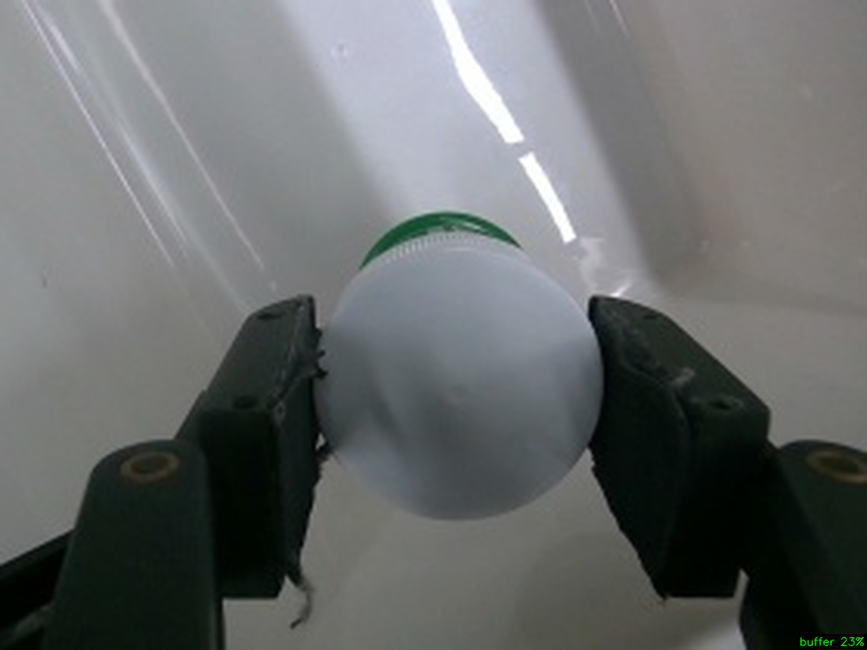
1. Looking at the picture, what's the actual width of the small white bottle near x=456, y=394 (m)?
0.039
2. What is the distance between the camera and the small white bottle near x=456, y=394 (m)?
0.091
